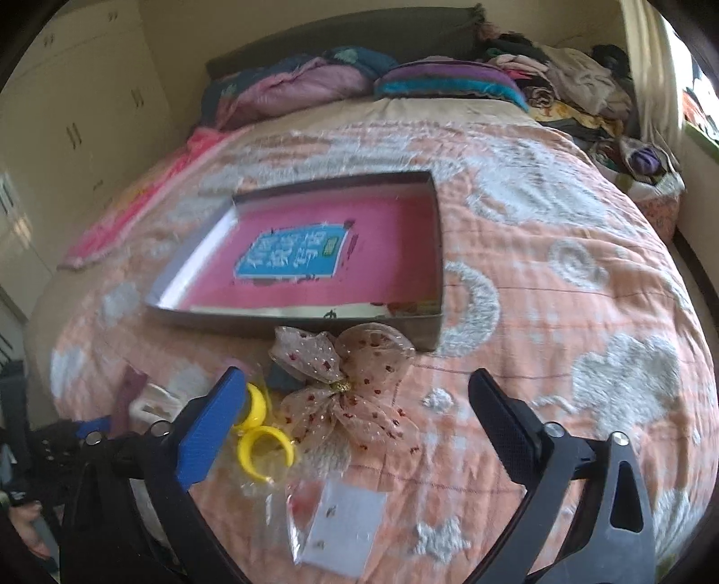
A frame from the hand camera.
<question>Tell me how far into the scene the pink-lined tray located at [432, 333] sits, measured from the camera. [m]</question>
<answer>0.178</answer>
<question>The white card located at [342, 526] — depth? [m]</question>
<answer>0.123</answer>
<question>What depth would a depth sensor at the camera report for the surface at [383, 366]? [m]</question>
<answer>0.164</answer>
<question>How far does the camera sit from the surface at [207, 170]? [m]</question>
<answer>0.671</answer>
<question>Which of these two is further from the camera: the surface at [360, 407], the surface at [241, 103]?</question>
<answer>surface at [241, 103]</answer>
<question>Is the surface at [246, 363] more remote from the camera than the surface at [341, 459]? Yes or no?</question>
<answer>yes</answer>
